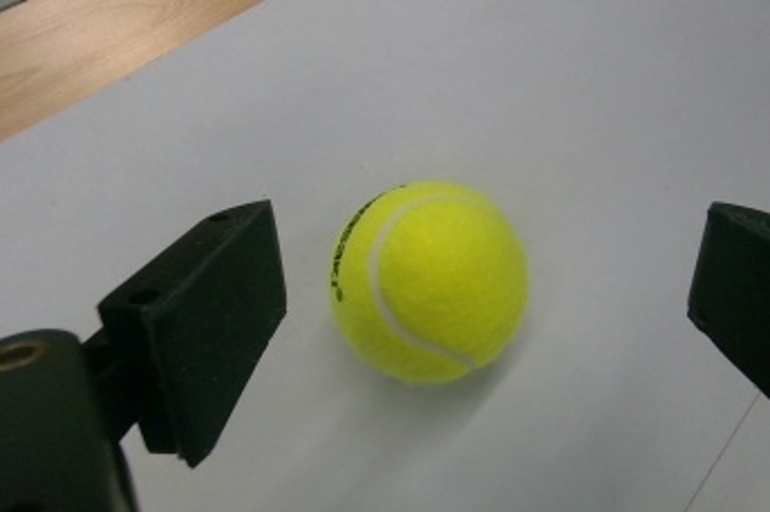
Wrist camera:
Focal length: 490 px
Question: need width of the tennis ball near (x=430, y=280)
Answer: 60 millimeters wide.

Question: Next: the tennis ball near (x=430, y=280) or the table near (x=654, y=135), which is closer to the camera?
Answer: Should be the tennis ball.

